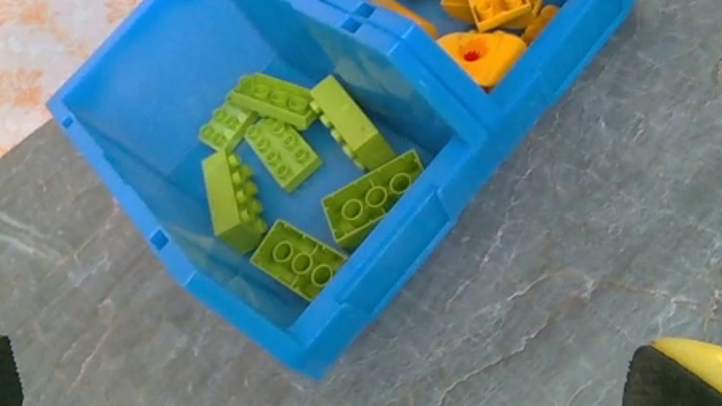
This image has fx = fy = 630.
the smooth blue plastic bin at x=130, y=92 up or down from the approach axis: down
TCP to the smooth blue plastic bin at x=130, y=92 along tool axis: 337 millimetres
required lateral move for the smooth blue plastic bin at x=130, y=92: left
